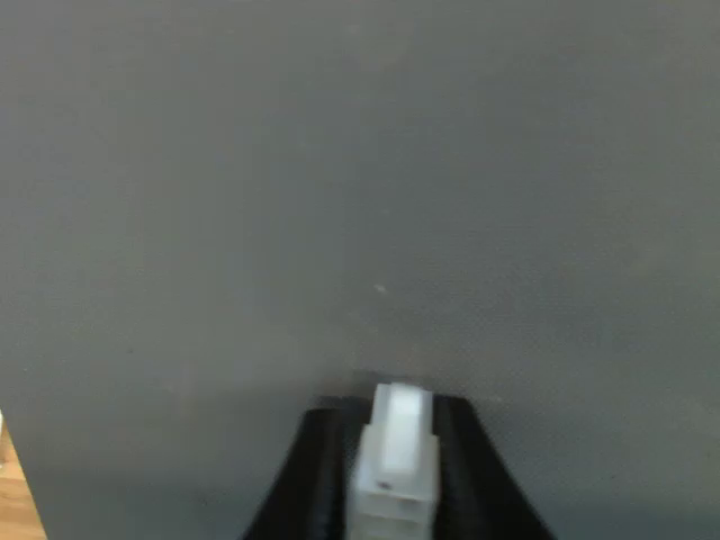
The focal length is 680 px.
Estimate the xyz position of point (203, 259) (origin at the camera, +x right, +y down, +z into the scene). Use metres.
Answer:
(-0.028, -0.002, 0.120)

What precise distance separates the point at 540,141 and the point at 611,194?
0.042ft

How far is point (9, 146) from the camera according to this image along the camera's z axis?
0.387 feet

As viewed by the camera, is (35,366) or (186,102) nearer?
(186,102)

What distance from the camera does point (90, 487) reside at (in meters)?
0.153

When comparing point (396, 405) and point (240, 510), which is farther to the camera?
point (240, 510)

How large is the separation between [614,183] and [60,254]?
0.314ft

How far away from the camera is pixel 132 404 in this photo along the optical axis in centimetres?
13.9

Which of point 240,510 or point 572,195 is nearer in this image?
point 572,195

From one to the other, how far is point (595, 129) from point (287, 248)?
0.051m

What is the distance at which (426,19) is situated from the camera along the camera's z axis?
3.70 inches

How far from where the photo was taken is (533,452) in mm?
122

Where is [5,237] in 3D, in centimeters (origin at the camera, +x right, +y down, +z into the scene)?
(-6.5, -0.6, 12.7)

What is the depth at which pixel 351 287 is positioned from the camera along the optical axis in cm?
11.6

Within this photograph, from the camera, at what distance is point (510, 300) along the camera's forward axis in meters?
0.110

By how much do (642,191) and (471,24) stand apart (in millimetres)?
34

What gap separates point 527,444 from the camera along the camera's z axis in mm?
122

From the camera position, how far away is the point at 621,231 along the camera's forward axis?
0.332 feet

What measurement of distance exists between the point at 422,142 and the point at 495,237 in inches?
0.74

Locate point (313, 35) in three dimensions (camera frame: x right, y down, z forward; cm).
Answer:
(-0.7, -3.4, 9.8)

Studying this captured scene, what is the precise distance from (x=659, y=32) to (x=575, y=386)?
0.185 ft
